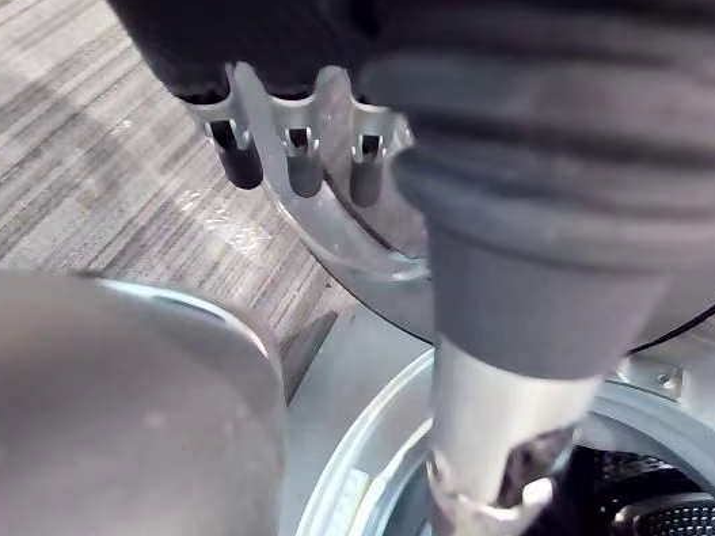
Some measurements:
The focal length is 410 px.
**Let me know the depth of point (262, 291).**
roughly 62.2 cm

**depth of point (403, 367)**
roughly 46.3 cm

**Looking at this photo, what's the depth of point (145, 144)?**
roughly 56.3 cm

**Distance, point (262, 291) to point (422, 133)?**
roughly 58.3 cm

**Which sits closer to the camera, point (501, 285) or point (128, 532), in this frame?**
point (501, 285)

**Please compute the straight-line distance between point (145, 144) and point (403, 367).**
roughly 45.2 cm

